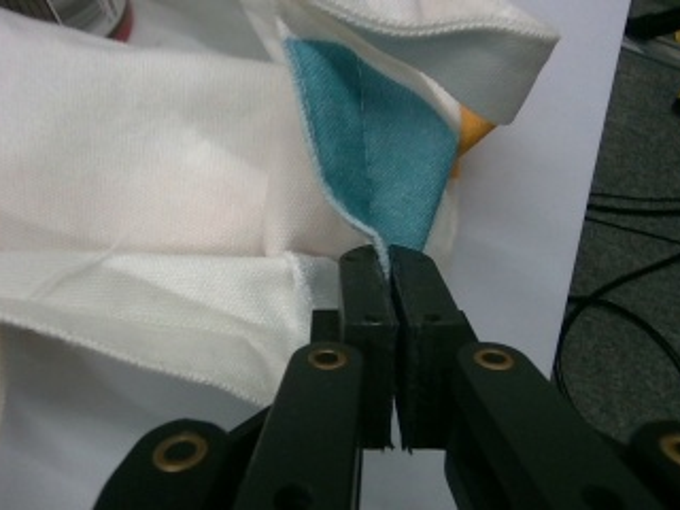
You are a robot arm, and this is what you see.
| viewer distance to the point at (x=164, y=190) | 11 centimeters. |
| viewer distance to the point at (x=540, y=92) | 19 centimeters. |
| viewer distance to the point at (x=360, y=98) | 12 centimeters. |
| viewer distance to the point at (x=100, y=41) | 13 centimeters. |
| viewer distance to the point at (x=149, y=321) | 10 centimeters. |
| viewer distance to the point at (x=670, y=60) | 108 centimeters. |
